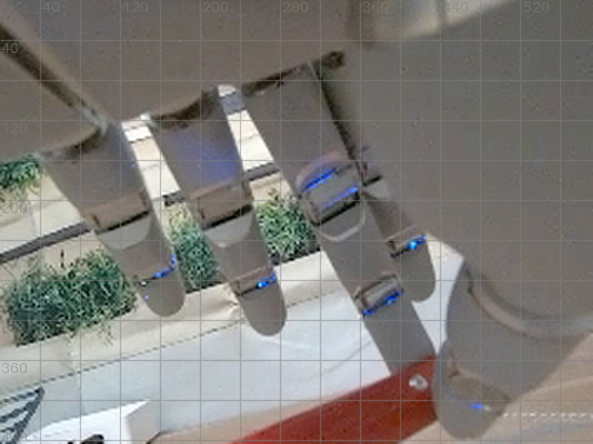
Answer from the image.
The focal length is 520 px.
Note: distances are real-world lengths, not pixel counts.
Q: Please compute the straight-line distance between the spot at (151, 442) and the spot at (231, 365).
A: 0.131 m
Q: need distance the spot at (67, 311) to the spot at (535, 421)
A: 0.654 m
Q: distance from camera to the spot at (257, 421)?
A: 0.633 m
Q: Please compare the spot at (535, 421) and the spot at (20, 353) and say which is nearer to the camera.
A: The spot at (535, 421)
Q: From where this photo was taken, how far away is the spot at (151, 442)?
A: 0.688 m
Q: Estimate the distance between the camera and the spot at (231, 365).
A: 0.705 m
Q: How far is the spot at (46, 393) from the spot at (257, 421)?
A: 0.336 m
